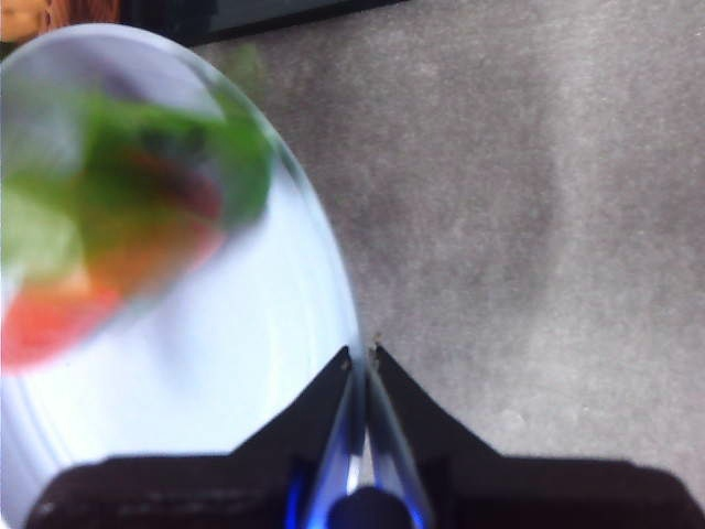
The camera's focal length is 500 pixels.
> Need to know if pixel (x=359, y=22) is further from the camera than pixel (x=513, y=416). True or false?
true
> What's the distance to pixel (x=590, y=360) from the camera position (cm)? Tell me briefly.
Depth: 19.1 cm.
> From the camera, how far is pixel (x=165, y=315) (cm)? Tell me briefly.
Pixel (x=165, y=315) sits about 18.3 cm away.
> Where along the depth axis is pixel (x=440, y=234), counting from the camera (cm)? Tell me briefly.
Around 22.0 cm.
